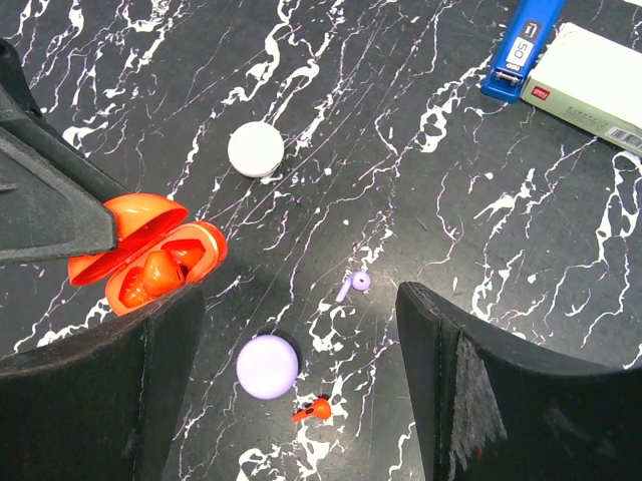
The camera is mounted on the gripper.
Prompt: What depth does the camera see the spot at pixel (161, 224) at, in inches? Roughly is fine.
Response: around 6 in

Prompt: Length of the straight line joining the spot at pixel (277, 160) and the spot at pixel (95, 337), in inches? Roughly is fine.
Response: around 11 in

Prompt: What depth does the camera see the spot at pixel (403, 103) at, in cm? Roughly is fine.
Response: around 35 cm

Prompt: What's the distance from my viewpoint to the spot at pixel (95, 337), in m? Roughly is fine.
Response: around 0.09 m

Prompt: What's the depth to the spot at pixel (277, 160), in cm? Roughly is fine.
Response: around 34 cm

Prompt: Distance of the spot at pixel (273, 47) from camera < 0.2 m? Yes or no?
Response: no

